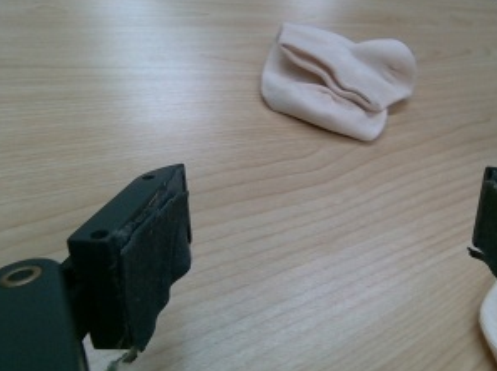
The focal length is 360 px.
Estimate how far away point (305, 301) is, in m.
0.133
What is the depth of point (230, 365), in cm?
11.2
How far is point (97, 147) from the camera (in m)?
0.157
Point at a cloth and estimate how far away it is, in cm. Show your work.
Location: (333, 79)
Edge pixels: (267, 55), (403, 98)
Apparent size = √((403 - 267)² + (98 - 55)²) = 143 px
Physical size ≈ 9.5 cm
Distance from the camera = focal length · physical size / apparent size = 360 · 9.5 / 143 = 23.9 cm
